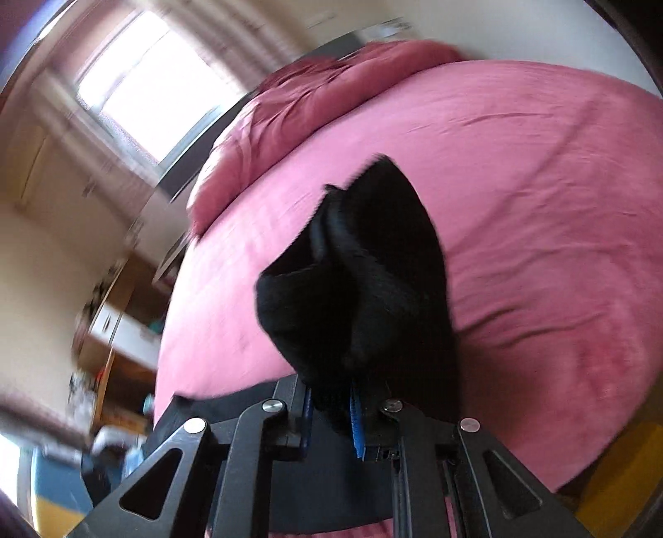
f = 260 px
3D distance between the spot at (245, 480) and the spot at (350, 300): 6.0 centimetres
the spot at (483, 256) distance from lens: 23.9 centimetres
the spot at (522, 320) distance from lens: 18.1 centimetres
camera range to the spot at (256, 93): 131.5 centimetres
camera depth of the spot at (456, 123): 40.7 centimetres
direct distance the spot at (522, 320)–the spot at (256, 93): 189.0 centimetres
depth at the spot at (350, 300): 7.9 centimetres
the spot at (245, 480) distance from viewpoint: 4.6 centimetres
